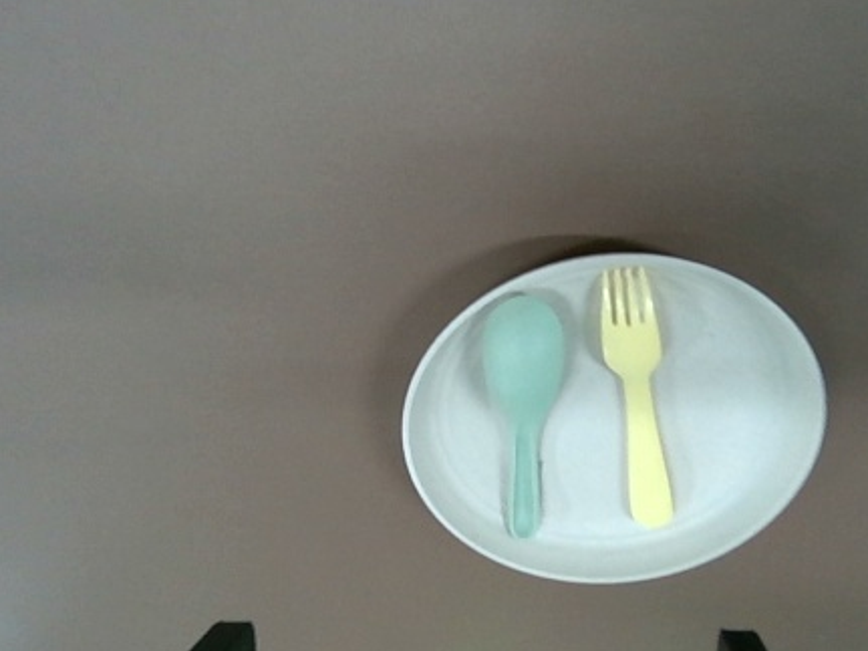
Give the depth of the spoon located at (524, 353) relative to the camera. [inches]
13.7
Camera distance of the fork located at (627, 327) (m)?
0.350
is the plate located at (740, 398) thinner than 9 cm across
no
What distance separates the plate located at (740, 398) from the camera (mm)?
388
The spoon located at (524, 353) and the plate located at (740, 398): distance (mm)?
116
